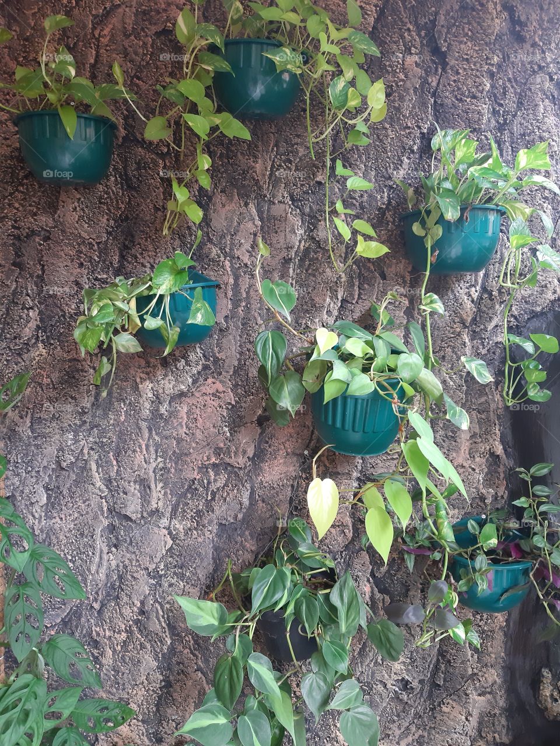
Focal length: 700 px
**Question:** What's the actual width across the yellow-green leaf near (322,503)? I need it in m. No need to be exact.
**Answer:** 0.05 metres

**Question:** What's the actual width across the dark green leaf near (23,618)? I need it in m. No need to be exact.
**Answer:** 0.07 metres

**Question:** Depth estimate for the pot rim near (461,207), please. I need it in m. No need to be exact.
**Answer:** 1.32 metres

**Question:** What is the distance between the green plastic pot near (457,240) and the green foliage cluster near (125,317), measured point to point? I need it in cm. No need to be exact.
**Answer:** 63 centimetres

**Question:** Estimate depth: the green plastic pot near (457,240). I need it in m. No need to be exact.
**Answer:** 1.32 metres

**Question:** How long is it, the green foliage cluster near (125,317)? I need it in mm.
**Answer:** 288 millimetres

